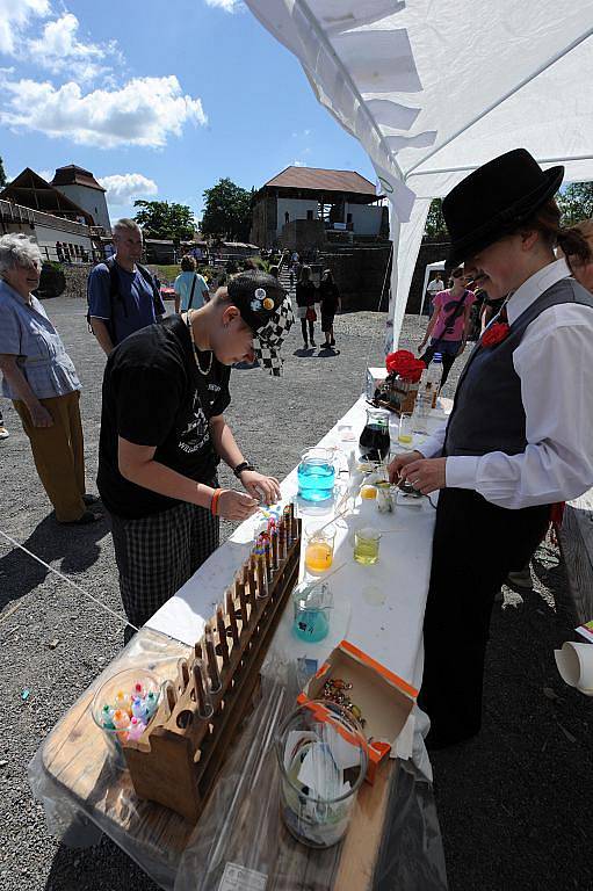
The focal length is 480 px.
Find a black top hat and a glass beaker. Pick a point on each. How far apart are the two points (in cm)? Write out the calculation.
Black top hat: pixel (496, 201), depth ~ 94.2 cm
Glass beaker: pixel (319, 772), depth ~ 68.5 cm
Difference in the image plane ~ 100.8 cm
Depth difference = 94.2 - 68.5 = 25.7 cm
Total distance = sqrt(difference in the image plane**2 + depth difference**2) = sqrt(100.8**2 + 25.7**2) = 104.0 cm
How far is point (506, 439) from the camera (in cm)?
104.4
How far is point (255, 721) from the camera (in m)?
0.804
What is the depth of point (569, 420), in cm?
89.9
